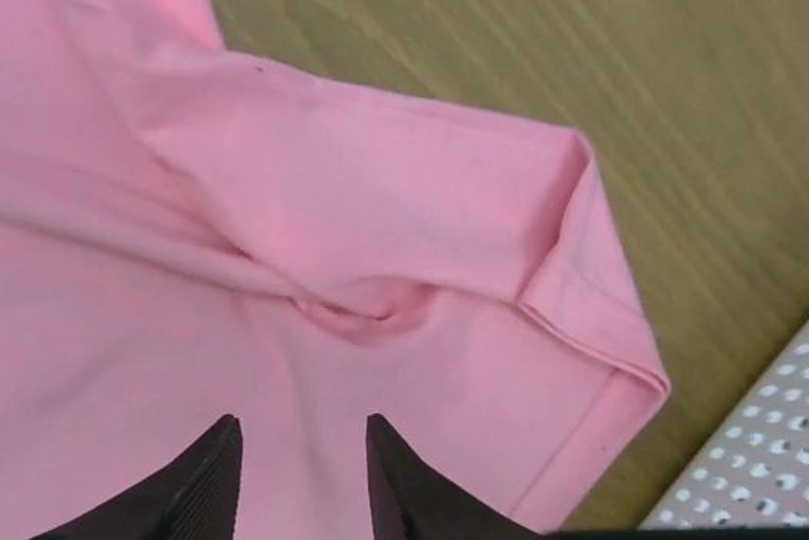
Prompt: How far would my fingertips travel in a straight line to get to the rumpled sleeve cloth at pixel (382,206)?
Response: About 10.4 centimetres.

